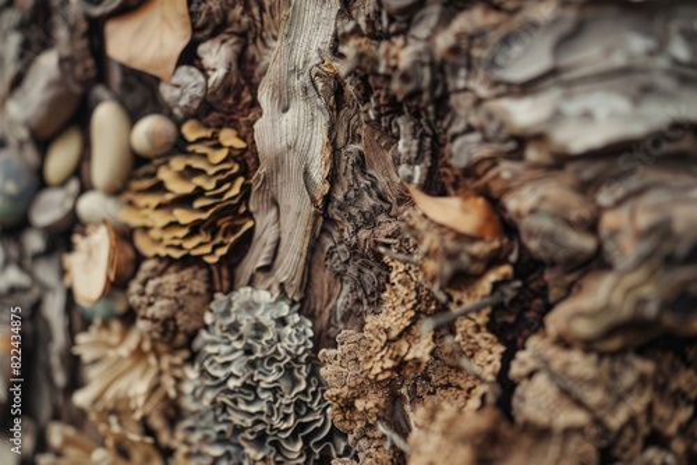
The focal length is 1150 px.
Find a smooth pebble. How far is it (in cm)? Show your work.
Pixel: (110, 146)
Edge pixels: (110, 100), (110, 192)
Span in the image = 192 − 100 = 92 px
Actual span ≈ 4.3 cm
Depth = focal length × actual span ÷ span in the image = 1150 × 4.3 ÷ 92 = 53.8 cm
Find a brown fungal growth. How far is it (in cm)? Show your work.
Pixel: (191, 198)
Edge pixels: (145, 255), (239, 138)
Span in the image = √((239 − 145)² + (255 − 138)²) = 150 px
Actual span ≈ 6.9 cm
Depth = focal length × actual span ÷ span in the image = 1150 × 6.9 ÷ 150 = 52.9 cm
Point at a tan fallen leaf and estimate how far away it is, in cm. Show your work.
Pixel: (460, 213)
Edge pixels: (409, 191), (501, 229)
Span in the image = √((501 − 409)² + (229 − 191)²) = 100 px
Actual span ≈ 3.6 cm
Depth = focal length × actual span ÷ span in the image = 1150 × 3.6 ÷ 100 = 41.4 cm
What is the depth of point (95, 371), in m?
0.557
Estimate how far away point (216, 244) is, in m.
0.531
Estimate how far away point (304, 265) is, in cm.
51.5
